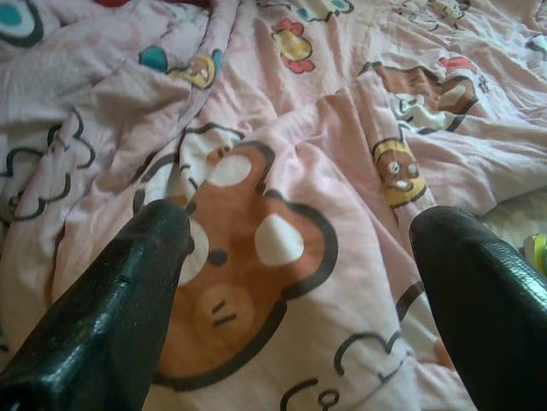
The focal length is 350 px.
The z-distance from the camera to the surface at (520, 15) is 30.2 in.
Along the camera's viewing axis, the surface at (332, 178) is 12.4 in out.
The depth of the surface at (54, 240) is 11.8 in.
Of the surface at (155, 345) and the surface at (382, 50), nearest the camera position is the surface at (155, 345).
